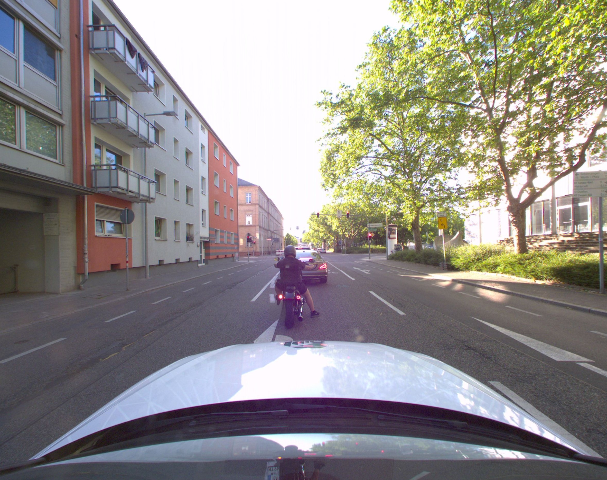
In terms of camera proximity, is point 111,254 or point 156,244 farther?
point 156,244

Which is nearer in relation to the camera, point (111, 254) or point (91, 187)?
point (91, 187)

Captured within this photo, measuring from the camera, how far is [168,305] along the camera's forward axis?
7143mm

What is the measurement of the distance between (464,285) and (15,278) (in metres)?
16.9

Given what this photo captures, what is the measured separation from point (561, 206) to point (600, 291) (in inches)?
785

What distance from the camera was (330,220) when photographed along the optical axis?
60174 mm

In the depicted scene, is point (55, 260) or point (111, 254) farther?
point (111, 254)

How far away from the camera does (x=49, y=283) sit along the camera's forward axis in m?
8.78

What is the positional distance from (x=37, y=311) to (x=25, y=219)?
4693 mm

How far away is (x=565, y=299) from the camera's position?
6.77 metres

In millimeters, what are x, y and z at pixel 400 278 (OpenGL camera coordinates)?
(4720, -1850, -12206)

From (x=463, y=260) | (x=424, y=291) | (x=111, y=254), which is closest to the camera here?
(x=424, y=291)

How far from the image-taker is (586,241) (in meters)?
14.6

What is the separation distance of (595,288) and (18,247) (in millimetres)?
19290

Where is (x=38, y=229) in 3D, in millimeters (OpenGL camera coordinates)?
(-9660, 374, -8968)

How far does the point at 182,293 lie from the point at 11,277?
6.26 meters

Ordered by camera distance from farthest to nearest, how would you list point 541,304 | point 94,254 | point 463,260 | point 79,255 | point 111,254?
point 463,260
point 111,254
point 94,254
point 79,255
point 541,304

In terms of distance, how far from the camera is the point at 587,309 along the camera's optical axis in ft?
19.7

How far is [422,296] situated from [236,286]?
23.5 feet

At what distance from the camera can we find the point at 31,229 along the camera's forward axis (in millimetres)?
8958

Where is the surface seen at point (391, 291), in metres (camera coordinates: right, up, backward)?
(3.02, -1.74, -8.55)

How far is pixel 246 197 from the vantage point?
1931 inches

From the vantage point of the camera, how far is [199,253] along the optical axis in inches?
784
